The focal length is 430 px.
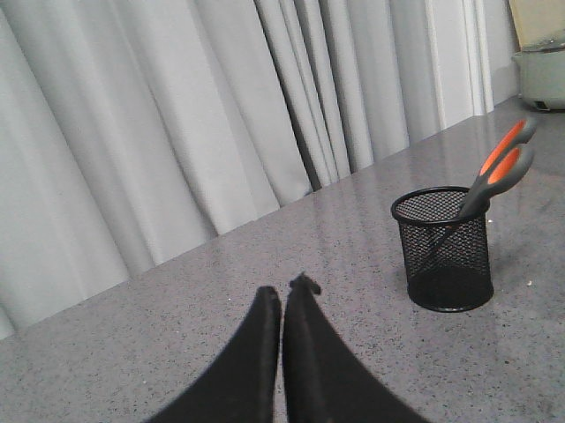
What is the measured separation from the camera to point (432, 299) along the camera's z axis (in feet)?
1.405

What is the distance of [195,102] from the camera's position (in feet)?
2.211

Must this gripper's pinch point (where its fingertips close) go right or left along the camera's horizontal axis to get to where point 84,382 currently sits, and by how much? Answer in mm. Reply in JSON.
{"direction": "left", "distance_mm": 201}

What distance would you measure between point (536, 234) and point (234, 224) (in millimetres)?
445

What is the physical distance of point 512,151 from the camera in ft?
1.238

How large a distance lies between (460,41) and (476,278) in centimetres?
75.4

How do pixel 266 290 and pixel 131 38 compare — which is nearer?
pixel 266 290

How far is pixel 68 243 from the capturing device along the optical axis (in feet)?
1.927

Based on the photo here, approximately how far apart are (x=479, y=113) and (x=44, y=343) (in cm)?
101.2

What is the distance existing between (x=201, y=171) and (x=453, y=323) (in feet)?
1.455

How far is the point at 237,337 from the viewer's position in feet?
0.279

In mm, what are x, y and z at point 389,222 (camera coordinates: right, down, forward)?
(156, 42, 636)

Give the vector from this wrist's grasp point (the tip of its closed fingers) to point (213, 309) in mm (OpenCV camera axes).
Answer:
(-83, 105, 403)

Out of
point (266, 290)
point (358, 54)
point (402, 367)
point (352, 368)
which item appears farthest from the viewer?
point (358, 54)

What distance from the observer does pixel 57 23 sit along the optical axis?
569mm

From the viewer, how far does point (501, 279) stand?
45.0 centimetres

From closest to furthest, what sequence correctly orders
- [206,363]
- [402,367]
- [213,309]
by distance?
[402,367], [206,363], [213,309]

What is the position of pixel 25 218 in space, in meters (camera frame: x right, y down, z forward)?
(-0.333, 0.031, 0.568)

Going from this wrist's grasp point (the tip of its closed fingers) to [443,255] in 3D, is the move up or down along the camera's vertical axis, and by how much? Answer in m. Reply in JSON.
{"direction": "down", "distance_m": 0.024}

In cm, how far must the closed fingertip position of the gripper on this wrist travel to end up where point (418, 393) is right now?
27.6

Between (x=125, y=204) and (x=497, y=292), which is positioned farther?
(x=125, y=204)

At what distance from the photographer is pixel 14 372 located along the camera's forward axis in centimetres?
48.8

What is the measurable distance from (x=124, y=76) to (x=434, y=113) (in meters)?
0.706

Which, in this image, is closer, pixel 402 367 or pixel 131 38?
pixel 402 367

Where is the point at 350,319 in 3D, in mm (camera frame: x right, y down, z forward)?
(68, 128, 445)

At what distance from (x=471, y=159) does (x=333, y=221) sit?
1.018ft

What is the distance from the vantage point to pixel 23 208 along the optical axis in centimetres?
56.4
